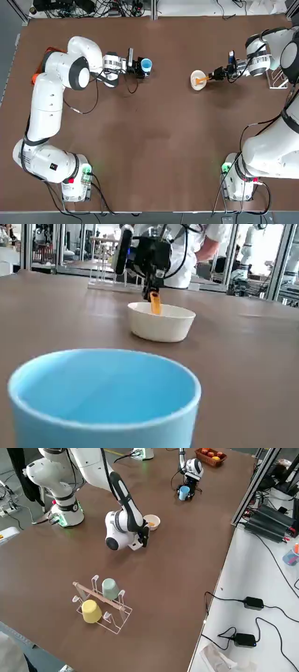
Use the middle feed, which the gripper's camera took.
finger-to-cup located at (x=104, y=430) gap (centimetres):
8.7
